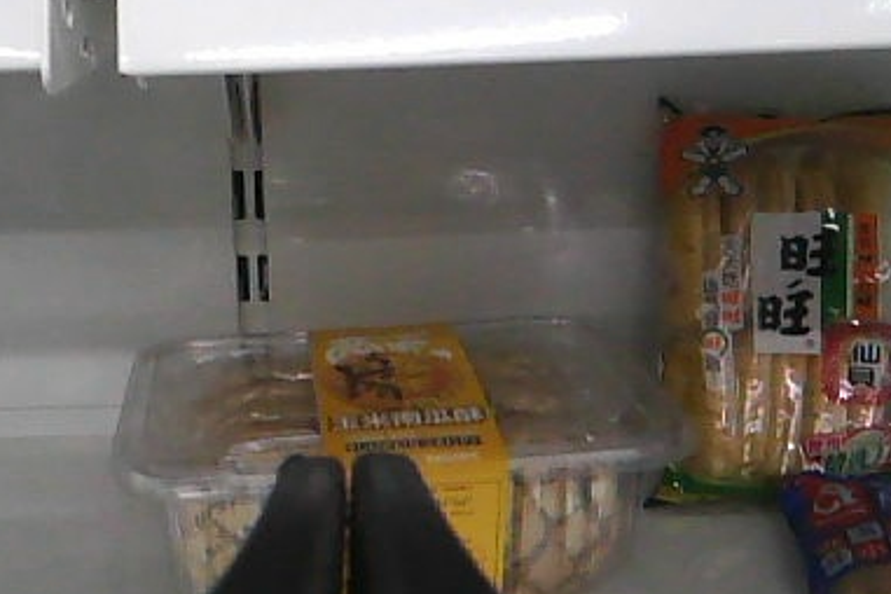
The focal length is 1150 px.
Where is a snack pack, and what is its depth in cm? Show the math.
Location: (779, 335)
Edges: (790, 118), (790, 473)
Size in pixels = 473 - 118 = 355 px
True size ≈ 17.9 cm
Distance = focal length * true size / size in pixels = 1150 * 17.9 / 355 = 58.0 cm
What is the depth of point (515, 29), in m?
0.240
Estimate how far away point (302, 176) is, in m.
0.639
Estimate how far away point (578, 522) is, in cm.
47.8
